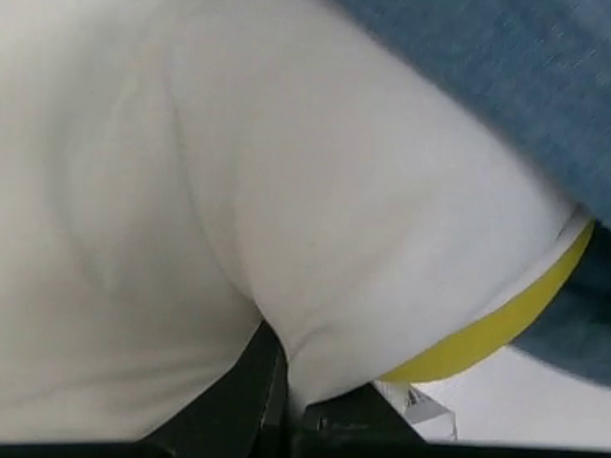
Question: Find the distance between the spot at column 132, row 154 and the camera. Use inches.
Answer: 5.7 in

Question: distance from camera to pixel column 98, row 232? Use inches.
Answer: 5.8 in

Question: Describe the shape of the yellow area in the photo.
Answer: a curved, tapering strip

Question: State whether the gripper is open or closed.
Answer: closed, pinching fabric

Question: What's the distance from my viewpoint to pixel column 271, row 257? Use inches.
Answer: 4.6 in

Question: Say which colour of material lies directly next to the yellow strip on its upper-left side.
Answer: white fabric

